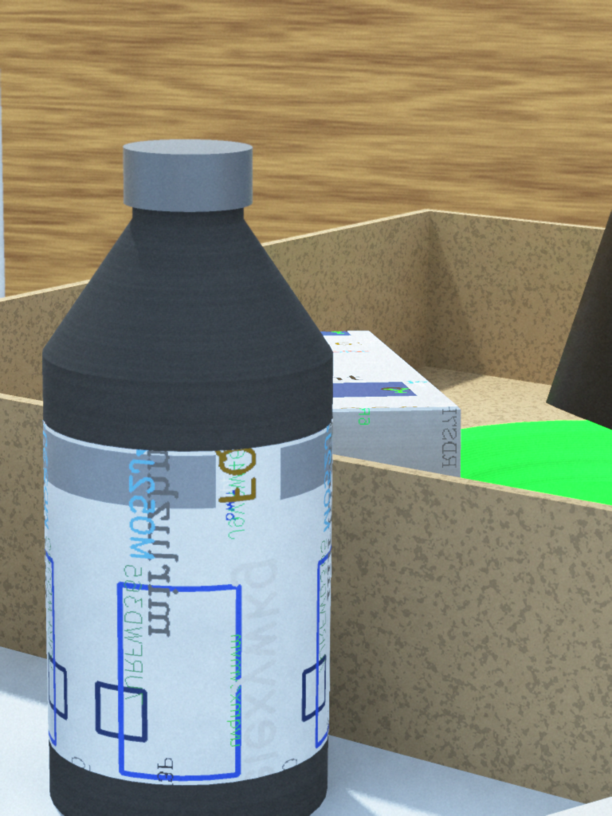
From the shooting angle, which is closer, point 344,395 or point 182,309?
point 182,309

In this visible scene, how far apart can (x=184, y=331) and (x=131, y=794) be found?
110mm

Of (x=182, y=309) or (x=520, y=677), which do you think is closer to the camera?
(x=182, y=309)

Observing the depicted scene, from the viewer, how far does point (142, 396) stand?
19.28 inches

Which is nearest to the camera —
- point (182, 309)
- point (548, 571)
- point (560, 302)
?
point (182, 309)

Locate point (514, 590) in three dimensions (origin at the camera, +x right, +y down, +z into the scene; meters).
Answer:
(0.051, 0.045, 0.540)

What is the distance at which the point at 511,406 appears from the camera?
0.94 metres

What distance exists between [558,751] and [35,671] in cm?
16.3

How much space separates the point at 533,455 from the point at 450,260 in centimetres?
20.2

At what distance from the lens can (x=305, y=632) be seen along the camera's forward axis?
51.7 centimetres

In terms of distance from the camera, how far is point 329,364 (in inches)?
20.24

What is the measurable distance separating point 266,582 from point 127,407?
52 mm

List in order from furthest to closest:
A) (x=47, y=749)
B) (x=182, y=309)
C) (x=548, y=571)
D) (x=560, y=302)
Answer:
(x=560, y=302), (x=47, y=749), (x=548, y=571), (x=182, y=309)

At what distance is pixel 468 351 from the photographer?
1002 millimetres

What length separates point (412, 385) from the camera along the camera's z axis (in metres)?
0.65

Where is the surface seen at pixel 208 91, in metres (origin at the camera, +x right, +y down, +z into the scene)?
(-0.152, -0.494, 3.438)

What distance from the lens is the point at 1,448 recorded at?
63.0 centimetres

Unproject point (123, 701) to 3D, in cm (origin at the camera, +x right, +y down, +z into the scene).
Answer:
(-4.2, 6.8, 50.8)

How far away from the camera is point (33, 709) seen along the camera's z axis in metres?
0.60

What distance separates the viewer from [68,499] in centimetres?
50.7

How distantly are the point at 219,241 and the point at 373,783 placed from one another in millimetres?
145

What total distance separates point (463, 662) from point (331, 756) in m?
0.04
